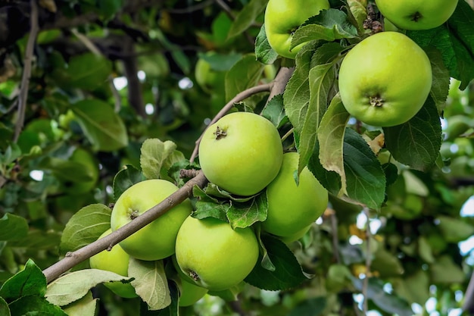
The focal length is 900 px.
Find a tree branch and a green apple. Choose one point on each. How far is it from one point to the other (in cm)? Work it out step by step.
Tree branch: at (123, 230), depth ≈ 75.0 cm
Green apple: at (385, 79), depth ≈ 66.6 cm
Difference in the image plane ≈ 23.6 cm
Depth difference = 75.0 - 66.6 = 8.4 cm
Total distance = sqrt(difference in the image plane^2 + depth difference^2) = sqrt(23.6^2 + 8.4^2) = 25.1 cm
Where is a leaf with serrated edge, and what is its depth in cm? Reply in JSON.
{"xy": [315, 109], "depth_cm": 71.7}
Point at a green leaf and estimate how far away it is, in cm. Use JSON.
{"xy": [333, 138], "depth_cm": 71.6}
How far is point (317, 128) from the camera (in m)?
0.708
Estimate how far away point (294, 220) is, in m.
0.771
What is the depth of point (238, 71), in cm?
99.4
